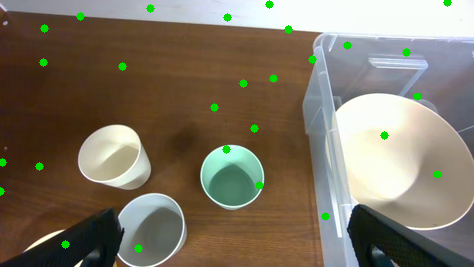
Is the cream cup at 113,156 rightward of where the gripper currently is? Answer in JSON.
{"result": false}
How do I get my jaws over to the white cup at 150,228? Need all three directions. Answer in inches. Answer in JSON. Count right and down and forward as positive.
{"right_in": -4.8, "down_in": 7.7, "forward_in": 6.8}
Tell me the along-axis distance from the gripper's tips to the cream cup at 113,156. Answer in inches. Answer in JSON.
{"result_in": 8.7}
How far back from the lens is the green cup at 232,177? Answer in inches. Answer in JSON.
{"result_in": 14.3}
